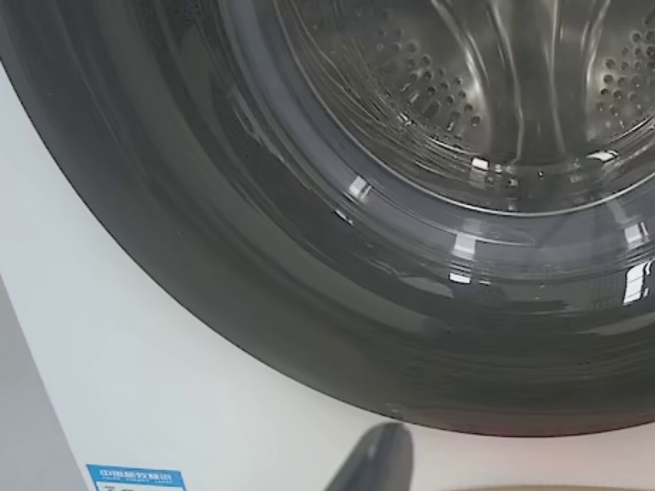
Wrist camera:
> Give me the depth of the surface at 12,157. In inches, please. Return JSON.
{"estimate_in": 18.2}
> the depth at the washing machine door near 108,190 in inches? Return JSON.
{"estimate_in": 16.6}
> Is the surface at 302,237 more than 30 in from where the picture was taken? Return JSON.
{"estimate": false}
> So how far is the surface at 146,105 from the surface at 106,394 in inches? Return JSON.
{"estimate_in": 9.0}
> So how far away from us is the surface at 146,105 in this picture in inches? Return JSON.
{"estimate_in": 15.8}
